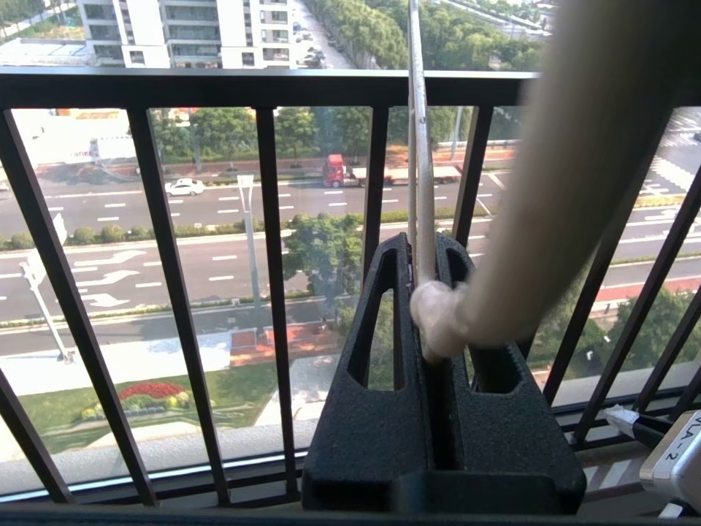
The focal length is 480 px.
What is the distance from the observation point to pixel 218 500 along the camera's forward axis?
77.8 cm

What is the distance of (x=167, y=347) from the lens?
63.1cm

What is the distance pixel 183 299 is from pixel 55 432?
31.1 cm

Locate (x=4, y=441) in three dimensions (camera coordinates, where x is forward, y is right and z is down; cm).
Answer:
(67.4, -47.4, 24.5)

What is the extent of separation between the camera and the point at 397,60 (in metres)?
0.502

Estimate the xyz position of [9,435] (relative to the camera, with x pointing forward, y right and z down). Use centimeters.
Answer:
(66.9, -46.3, 23.6)

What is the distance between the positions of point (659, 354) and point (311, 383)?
667 millimetres

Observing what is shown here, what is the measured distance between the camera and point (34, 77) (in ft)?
1.294

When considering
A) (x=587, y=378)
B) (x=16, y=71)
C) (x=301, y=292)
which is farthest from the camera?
(x=587, y=378)

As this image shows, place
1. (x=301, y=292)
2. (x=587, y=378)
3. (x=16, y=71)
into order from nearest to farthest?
(x=16, y=71), (x=301, y=292), (x=587, y=378)

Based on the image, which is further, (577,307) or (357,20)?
(577,307)

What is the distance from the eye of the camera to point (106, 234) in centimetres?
52.4

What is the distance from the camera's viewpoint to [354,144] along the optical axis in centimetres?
51.2

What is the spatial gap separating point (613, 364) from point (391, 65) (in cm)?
62.9

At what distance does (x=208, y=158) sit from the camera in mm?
498

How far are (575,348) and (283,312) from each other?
1.563ft

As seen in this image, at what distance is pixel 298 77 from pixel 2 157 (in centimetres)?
27.3

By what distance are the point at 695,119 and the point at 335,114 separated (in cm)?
46.7

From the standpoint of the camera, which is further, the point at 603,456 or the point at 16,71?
the point at 603,456

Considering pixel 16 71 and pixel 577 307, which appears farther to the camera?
pixel 577 307

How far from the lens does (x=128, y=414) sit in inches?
27.01

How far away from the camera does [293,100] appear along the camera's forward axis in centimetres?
45.3

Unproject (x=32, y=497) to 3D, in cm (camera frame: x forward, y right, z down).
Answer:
(74.3, -48.2, 35.8)
